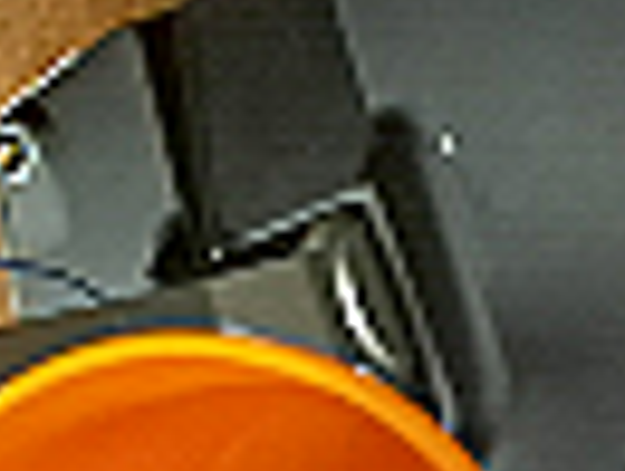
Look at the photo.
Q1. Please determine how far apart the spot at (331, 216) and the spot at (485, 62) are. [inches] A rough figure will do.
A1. Roughly 5 inches.

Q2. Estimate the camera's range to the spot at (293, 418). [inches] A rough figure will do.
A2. Roughly 6 inches.

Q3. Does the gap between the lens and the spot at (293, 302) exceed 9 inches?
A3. Yes.

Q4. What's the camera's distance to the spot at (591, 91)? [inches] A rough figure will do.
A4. Roughly 20 inches.

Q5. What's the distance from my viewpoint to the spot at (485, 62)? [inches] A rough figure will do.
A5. Roughly 21 inches.

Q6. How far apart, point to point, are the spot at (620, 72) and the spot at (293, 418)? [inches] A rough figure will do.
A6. Roughly 16 inches.

